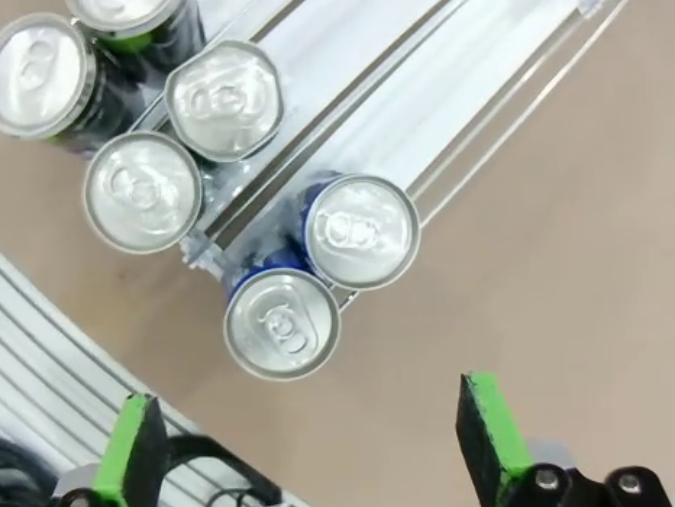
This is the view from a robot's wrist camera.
Which is the closer of the two, the blue can tops located at (362, 232) or the point at (658, 165)?
blue can tops located at (362, 232)

How far is the point at (659, 242) from where the picture was taken in cm?
42.7

Depth reading at the point at (102, 284) in cm?
34.6

Is the point at (625, 171) farther from the camera than the point at (102, 23)? True or false?
true

